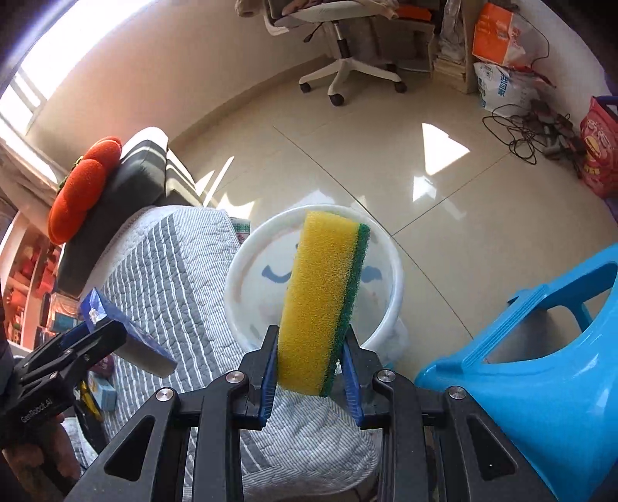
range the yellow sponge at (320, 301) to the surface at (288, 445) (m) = 0.204
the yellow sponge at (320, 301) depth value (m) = 0.105
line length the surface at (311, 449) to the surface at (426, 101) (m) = 1.205
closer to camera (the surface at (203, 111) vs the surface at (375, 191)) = surface at (375, 191)
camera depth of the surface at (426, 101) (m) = 0.757
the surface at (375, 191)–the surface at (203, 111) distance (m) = 1.317
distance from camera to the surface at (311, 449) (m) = 0.207
